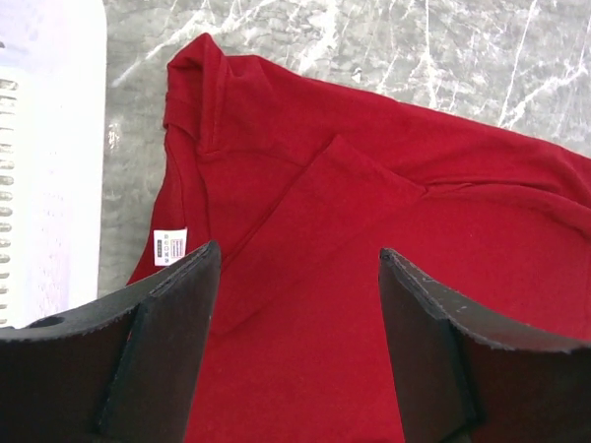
Was the camera aimed too far right to have the white basket at (53,29) centred? Answer in JSON.
Answer:
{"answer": "yes"}
Would you be wrong to say the white basket at (53,29) is in neither the centre nor the left of the picture? Answer in JSON.
Answer:
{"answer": "yes"}
